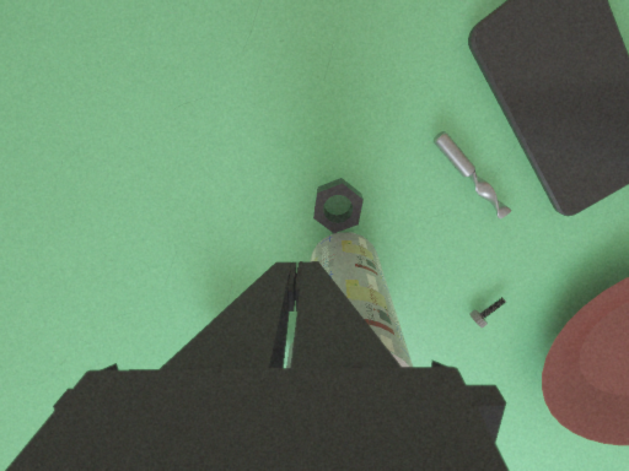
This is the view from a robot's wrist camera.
Prompt: In this photo, does the bolt near column 485, row 313 lie less than 40 centimetres from the point the shot was taken from? True or false?
Response: True

Prompt: Say the depth of the nut near column 343, row 218. No need to be exact. Write numbers in words.
Response: Twenty-five centimetres

Prompt: Checking: how far is the phone near column 562, row 93 from my camera right now? No need to be exact. Write numbers in words.
Response: Twenty-one centimetres

Prompt: What depth would a depth sensor at the camera report for point column 396, row 140? No need to be exact. Write numbers in words.
Response: Twenty-three centimetres

Prompt: How far off is point column 295, row 180 from whoever took this picture? No need to be exact. Write numbers in words.
Response: Twenty-five centimetres

Prompt: How far is point column 274, row 103 from where the picture was taken? No need to be exact. Write numbers in words.
Response: Twenty-three centimetres

